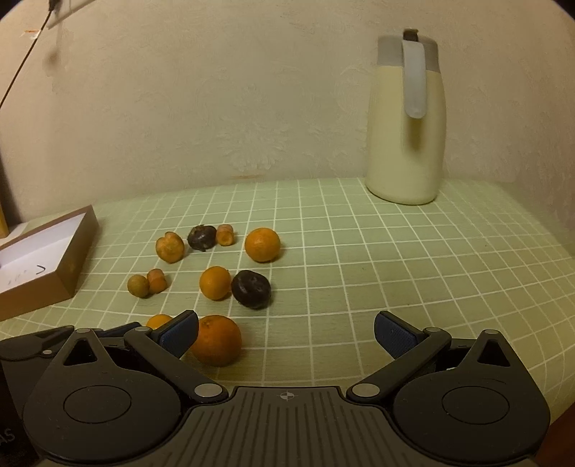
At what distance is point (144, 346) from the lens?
7.4 centimetres

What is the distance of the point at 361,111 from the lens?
17.02 inches

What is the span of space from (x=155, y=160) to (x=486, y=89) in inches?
27.93

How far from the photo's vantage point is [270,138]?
0.47 m

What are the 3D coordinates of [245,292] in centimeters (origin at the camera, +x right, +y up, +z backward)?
(-3.9, -4.1, -23.4)

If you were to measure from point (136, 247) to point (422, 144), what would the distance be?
0.44 meters

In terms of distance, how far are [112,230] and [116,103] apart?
0.851 ft

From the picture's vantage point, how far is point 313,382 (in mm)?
181

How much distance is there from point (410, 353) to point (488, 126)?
0.61 m

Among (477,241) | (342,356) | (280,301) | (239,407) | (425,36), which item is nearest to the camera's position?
(239,407)

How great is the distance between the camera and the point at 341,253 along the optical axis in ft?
1.01

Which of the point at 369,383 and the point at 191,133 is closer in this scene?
the point at 369,383

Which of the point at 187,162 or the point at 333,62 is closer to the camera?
the point at 333,62

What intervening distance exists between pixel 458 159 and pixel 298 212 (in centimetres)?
38.5

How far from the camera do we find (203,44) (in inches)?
13.88

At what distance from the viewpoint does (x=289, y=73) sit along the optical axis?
15.52 inches

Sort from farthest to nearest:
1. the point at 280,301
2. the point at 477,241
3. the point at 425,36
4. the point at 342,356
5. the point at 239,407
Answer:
1. the point at 425,36
2. the point at 477,241
3. the point at 280,301
4. the point at 342,356
5. the point at 239,407

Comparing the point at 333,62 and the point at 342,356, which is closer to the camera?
the point at 342,356

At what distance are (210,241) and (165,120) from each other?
29.2 centimetres

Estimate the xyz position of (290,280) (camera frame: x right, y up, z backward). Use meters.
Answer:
(0.001, -0.034, -0.278)

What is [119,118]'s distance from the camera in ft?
1.37

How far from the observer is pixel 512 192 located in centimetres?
43.9

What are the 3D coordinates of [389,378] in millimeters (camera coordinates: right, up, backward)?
(26, -35, -62)
